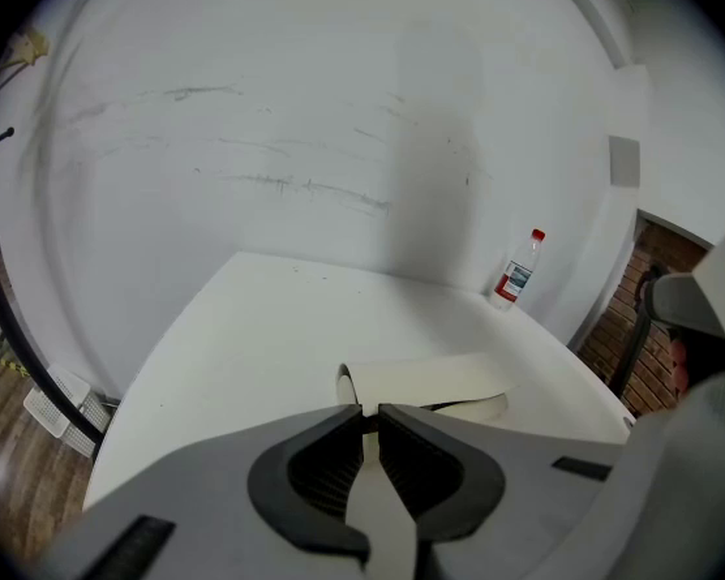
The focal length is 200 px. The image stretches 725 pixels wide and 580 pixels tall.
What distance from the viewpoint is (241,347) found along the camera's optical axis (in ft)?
0.564

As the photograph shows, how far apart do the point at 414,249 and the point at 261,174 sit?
341 mm

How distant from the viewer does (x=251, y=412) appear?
12.4 centimetres

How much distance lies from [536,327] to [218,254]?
32.21 inches

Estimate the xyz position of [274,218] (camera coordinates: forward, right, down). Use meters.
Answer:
(0.341, -0.163, -0.134)

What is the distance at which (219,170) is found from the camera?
277mm

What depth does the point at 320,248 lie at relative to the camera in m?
0.387

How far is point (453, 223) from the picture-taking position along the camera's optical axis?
16.83 inches

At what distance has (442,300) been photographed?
407mm

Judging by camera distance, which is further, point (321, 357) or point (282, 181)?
point (282, 181)

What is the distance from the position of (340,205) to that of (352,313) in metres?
0.214

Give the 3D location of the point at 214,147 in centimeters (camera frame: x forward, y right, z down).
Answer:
(25.7, -25.7, -25.0)

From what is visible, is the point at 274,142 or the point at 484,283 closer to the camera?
the point at 274,142

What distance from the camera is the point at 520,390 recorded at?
0.217 metres

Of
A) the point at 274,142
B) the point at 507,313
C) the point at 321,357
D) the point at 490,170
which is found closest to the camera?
the point at 321,357

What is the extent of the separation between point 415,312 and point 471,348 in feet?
0.360

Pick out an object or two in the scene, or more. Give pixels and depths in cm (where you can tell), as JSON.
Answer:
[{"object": "bottle", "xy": [515, 269], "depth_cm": 41.6}, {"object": "case", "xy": [424, 377]}]

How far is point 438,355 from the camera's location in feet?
0.798
